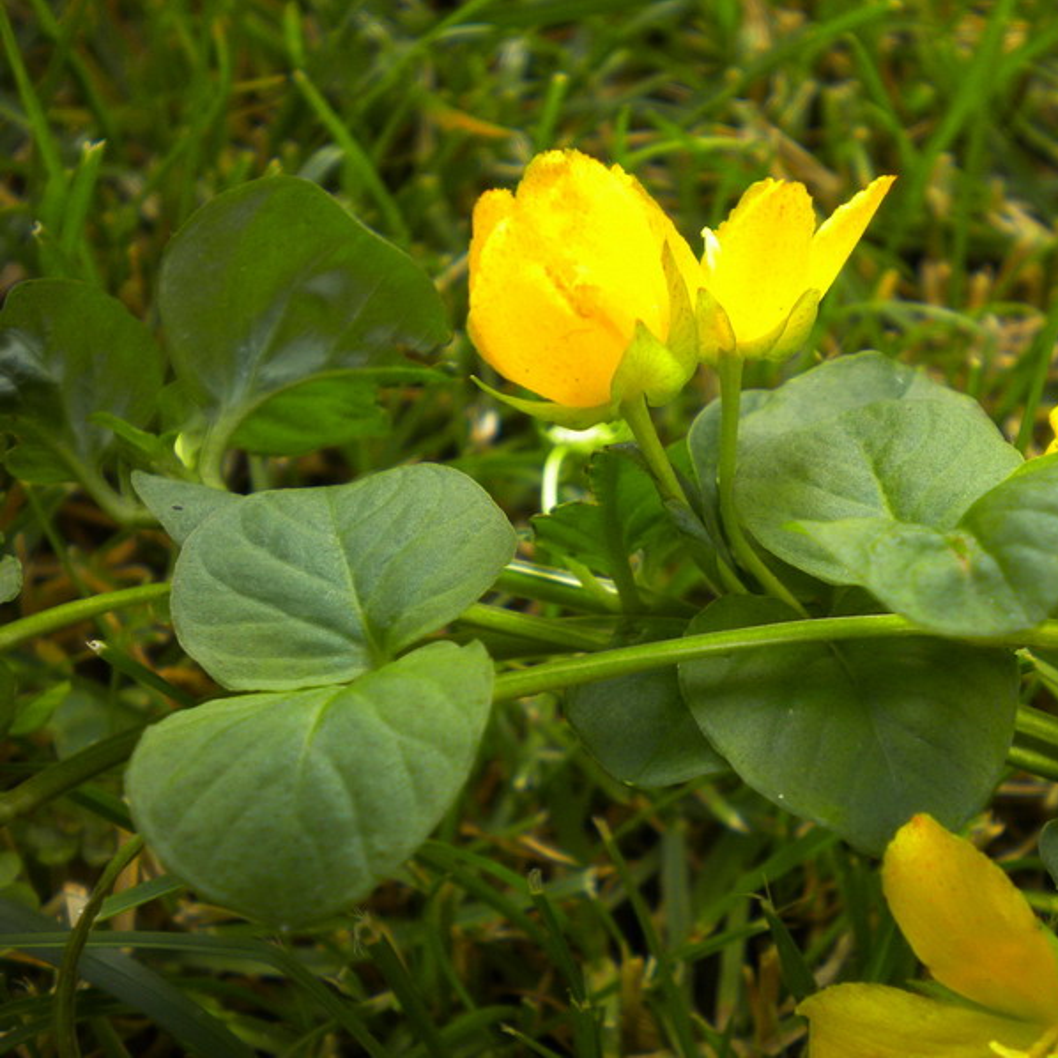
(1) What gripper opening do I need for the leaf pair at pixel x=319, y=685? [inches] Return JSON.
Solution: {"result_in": 0.8}
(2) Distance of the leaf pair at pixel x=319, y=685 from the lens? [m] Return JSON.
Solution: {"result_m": 0.148}
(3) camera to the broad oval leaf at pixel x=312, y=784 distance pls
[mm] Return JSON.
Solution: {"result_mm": 136}
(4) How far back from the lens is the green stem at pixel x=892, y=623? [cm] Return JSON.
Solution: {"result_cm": 14.9}
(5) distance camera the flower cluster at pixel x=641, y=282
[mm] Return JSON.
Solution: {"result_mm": 150}
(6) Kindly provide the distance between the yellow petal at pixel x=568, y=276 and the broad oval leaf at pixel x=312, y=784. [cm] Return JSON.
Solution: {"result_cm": 3.7}
